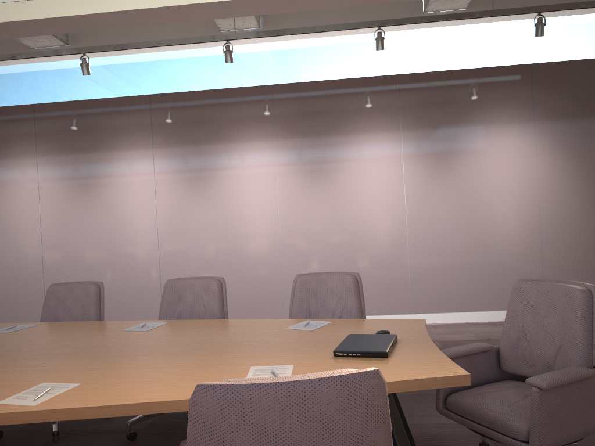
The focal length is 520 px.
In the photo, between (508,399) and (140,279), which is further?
(140,279)

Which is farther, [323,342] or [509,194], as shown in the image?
[509,194]

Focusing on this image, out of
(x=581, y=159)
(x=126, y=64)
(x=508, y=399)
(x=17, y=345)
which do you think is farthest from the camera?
(x=126, y=64)

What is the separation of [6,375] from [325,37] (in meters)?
5.67

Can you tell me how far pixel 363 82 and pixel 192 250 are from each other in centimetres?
296

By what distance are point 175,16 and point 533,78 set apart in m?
4.21

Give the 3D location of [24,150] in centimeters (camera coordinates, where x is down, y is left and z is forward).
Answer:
(-95, 355, 670)

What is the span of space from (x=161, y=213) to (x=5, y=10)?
165 inches

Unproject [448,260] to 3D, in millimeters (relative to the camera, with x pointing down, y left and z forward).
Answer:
(451, -1815, 6204)

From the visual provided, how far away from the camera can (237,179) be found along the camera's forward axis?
6.44m

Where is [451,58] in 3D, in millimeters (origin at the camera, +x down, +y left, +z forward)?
(-2074, -1949, 6510)

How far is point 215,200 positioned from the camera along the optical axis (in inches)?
255

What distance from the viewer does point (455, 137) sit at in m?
6.19

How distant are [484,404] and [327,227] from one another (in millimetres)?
4082

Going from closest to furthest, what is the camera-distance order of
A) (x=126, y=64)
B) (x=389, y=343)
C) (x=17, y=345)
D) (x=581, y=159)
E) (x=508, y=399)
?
(x=389, y=343) < (x=508, y=399) < (x=17, y=345) < (x=581, y=159) < (x=126, y=64)

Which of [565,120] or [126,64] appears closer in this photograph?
[565,120]

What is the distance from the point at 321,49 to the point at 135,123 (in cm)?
256

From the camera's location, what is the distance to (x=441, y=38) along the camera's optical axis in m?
6.52

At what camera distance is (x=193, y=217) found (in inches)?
256

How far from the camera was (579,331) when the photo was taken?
91.8 inches

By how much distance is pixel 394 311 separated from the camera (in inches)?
247

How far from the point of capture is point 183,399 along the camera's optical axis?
5.61 feet

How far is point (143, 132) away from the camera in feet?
21.5
